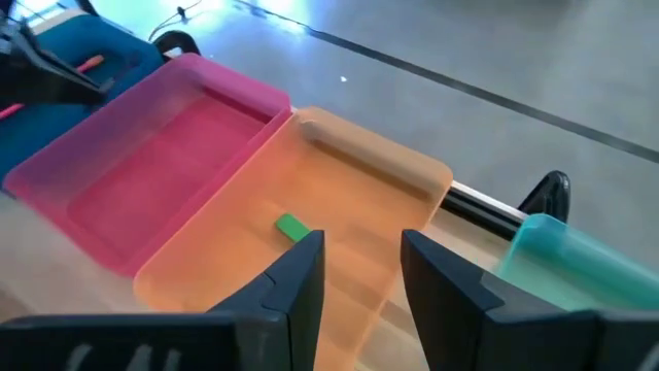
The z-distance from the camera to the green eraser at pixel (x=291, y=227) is 36.4 centimeters.
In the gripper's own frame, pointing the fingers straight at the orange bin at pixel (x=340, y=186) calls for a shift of 0.5 centimeters to the left and 8.5 centimeters down.
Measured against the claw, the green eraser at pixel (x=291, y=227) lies left.
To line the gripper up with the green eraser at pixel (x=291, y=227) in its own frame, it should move 5.8 centimeters to the left and 11.4 centimeters down.
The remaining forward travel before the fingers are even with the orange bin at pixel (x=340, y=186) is 28.1 centimeters.
